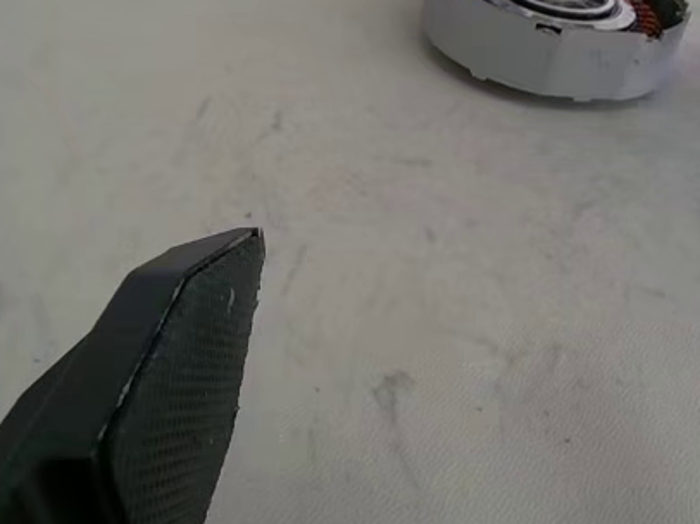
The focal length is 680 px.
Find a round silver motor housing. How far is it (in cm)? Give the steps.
Pixel: (538, 54)
Edges: (422, 21), (680, 41)
Size in the image = √((680 - 422)² + (41 - 21)²) = 259 px
Real size ≈ 8.9 cm
Depth = focal length × real size / size in the image = 680 × 8.9 / 259 = 23.4 cm
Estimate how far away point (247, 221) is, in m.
0.161
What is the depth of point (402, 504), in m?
0.112
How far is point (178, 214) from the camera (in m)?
0.159
